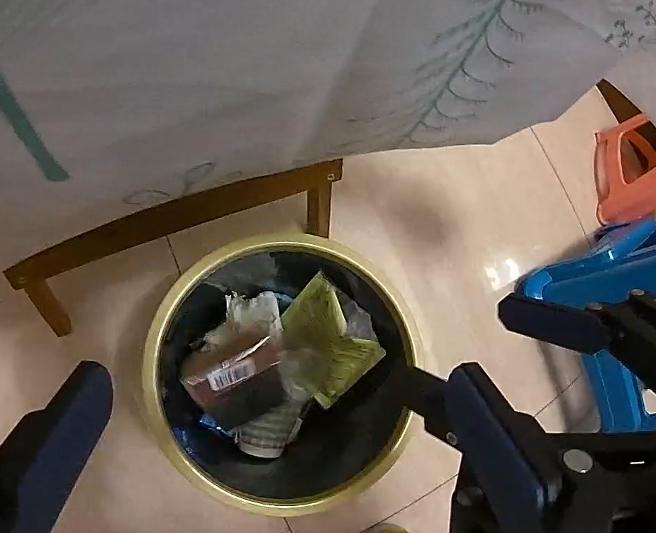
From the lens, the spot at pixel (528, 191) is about 81.4cm away.
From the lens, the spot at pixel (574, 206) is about 85.0cm away.
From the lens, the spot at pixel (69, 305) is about 52.6cm away.
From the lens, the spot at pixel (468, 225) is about 74.4cm away.
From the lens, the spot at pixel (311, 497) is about 32.6cm away.
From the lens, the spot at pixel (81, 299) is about 53.4cm away.
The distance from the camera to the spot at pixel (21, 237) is 10.7cm.
